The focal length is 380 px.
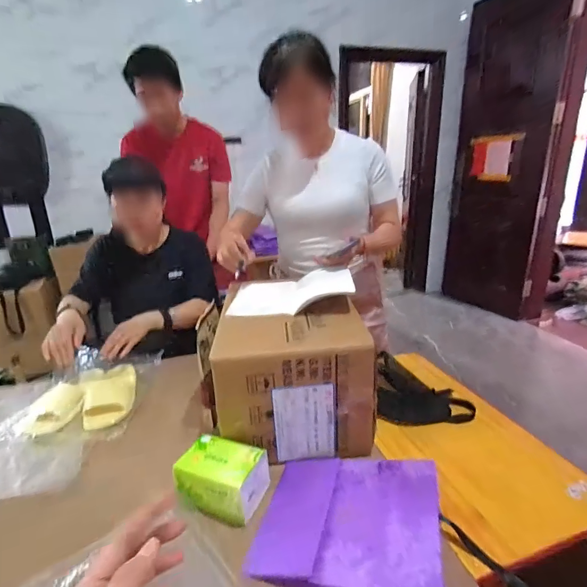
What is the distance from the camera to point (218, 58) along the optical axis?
6.968 feet

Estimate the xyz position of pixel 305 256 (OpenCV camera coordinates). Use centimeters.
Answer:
(3.3, -10.3, 103.3)

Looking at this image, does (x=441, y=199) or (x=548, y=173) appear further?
(x=441, y=199)

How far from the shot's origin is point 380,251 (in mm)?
1090

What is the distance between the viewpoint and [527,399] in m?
2.014

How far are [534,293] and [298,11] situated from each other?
2.172 metres

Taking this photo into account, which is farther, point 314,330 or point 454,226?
point 454,226

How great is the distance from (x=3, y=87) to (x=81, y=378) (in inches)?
72.24

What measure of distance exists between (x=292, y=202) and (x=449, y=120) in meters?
1.905

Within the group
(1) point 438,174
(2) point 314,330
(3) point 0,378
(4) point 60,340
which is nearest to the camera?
(2) point 314,330

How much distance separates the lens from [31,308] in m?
2.081

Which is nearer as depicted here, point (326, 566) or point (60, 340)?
point (326, 566)

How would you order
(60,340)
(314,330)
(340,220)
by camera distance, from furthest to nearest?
1. (340,220)
2. (60,340)
3. (314,330)

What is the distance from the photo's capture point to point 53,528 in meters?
0.597

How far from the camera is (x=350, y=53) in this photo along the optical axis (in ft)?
8.127

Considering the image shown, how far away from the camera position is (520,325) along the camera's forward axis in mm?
2189

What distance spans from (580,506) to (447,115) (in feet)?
7.877

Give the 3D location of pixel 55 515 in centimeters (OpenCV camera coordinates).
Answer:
(-38.9, 36.3, 61.6)

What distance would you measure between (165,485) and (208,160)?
3.870ft

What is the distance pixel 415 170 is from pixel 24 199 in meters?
2.482

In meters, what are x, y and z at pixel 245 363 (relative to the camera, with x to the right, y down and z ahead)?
(-0.080, 0.117, 0.627)

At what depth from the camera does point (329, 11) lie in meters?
2.218

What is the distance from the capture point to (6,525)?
0.593 m
